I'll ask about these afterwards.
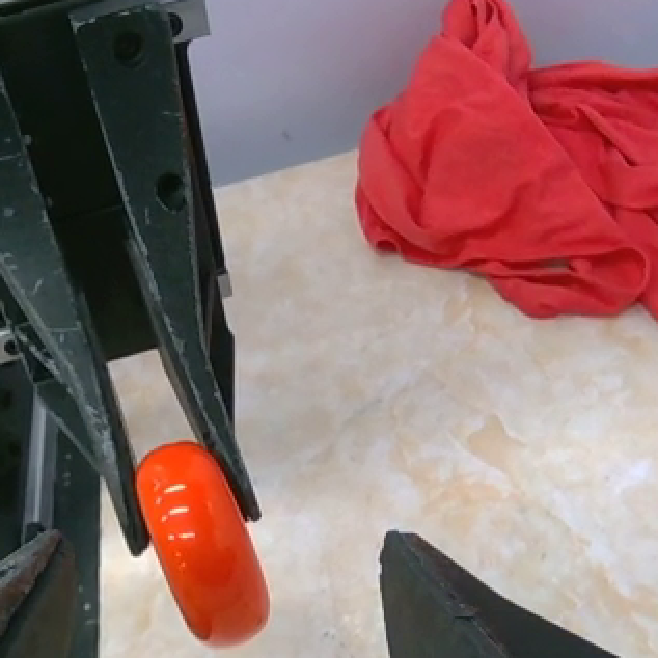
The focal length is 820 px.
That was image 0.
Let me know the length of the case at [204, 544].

~4.8 cm.

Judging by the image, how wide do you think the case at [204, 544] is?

~2.0 cm.

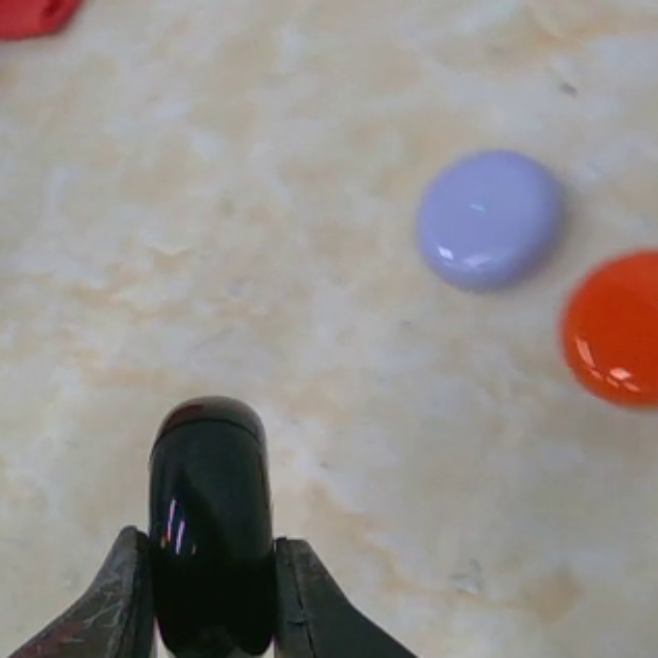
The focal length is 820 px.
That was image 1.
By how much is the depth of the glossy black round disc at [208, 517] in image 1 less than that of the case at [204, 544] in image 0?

4.9 cm.

